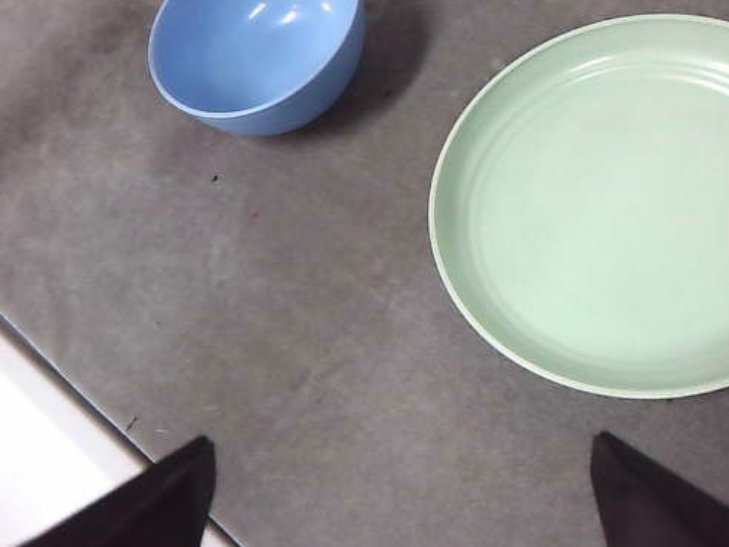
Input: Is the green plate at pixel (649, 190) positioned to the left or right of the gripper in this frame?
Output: right
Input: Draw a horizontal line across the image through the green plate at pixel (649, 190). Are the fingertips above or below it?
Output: below
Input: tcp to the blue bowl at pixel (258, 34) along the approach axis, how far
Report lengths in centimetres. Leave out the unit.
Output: 38
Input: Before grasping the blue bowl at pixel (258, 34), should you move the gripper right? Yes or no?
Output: no
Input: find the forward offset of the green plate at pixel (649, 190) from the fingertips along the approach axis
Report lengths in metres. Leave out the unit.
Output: 0.23
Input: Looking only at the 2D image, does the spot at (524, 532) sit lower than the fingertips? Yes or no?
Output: yes
